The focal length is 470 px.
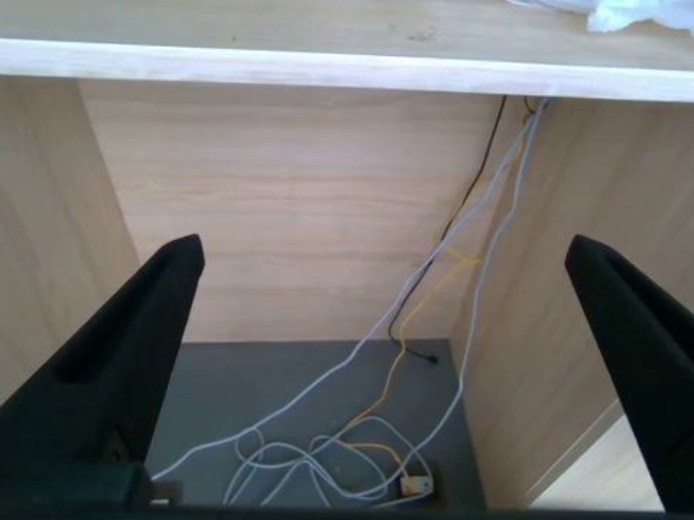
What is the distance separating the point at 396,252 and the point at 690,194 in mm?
606

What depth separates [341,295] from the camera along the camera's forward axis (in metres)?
1.145

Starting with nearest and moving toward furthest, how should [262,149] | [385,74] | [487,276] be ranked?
[385,74] → [262,149] → [487,276]

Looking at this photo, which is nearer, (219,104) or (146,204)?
(219,104)

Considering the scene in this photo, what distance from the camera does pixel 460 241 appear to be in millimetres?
1025

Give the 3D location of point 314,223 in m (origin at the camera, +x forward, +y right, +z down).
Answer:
(0.986, -0.063, -0.072)

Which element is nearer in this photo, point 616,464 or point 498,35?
point 498,35

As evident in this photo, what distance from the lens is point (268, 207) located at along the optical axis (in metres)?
0.953

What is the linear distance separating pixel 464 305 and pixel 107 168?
807 mm

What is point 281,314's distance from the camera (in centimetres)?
118.3

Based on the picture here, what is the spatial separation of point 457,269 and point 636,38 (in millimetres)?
817

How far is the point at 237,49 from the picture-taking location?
24.7 centimetres

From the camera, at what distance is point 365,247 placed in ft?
3.422

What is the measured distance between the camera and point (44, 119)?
679 millimetres

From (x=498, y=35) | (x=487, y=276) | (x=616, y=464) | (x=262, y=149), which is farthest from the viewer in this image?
(x=487, y=276)

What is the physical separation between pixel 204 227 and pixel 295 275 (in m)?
0.224

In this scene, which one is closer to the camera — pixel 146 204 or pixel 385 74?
pixel 385 74

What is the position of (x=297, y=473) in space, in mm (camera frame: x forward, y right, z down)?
(1052, -107, 467)

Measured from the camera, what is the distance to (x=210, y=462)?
1061mm

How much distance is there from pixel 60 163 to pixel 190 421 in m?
0.653

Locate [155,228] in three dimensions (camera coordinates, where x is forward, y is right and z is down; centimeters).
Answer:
(97.3, -37.8, -6.0)

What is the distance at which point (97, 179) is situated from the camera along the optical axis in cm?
83.7

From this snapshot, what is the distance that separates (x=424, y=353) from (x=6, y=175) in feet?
3.130
